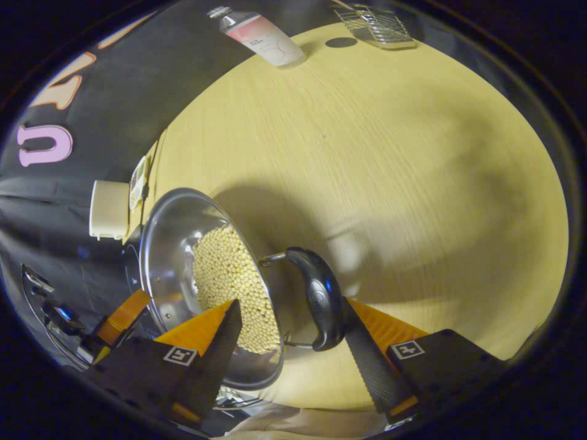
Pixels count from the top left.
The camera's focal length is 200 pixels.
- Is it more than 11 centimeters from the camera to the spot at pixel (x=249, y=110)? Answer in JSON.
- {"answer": true}
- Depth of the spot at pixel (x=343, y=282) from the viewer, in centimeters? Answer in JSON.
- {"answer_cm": 17.5}
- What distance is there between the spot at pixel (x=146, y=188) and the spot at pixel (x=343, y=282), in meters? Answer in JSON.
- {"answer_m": 0.493}
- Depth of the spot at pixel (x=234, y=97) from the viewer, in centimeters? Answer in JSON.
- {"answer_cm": 28.1}
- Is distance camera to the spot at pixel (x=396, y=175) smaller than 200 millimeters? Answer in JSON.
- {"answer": true}
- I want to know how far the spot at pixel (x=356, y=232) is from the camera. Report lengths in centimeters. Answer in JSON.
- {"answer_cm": 17.3}
